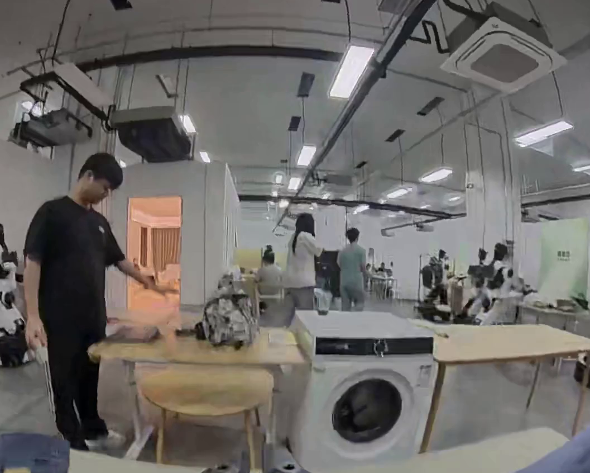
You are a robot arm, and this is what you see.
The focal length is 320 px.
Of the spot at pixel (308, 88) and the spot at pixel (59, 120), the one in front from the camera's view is the spot at pixel (59, 120).
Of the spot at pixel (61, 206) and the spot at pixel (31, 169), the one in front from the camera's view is the spot at pixel (61, 206).
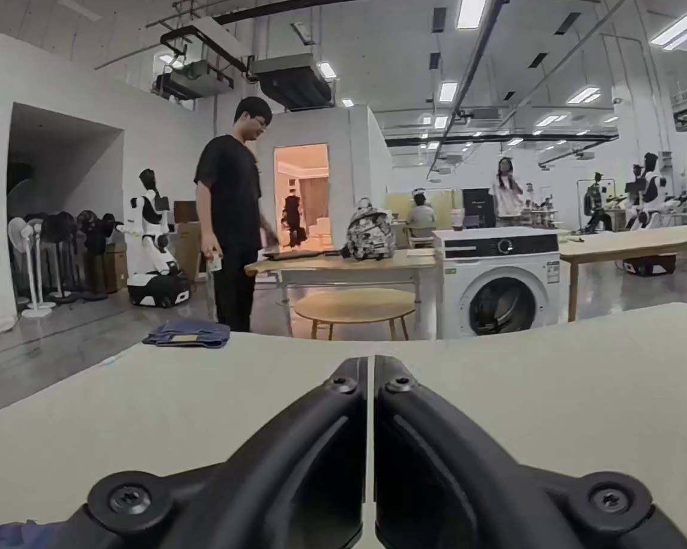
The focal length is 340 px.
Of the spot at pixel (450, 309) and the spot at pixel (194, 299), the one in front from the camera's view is the spot at pixel (450, 309).
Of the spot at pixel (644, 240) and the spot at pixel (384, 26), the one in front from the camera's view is the spot at pixel (644, 240).
